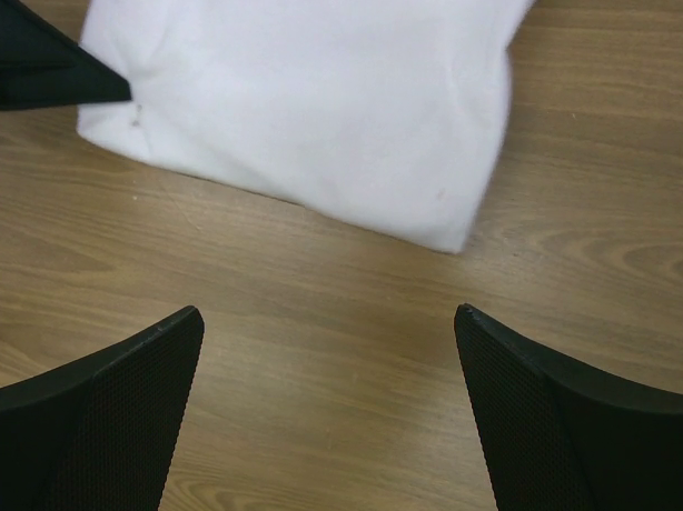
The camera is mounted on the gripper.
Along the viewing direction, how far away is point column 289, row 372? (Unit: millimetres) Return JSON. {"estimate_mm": 285}
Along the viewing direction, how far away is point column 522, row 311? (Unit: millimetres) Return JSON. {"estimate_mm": 256}
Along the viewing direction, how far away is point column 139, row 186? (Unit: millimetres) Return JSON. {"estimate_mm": 308}
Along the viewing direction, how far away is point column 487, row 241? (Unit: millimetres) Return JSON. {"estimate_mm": 260}
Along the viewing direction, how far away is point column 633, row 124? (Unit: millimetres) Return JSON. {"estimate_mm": 244}
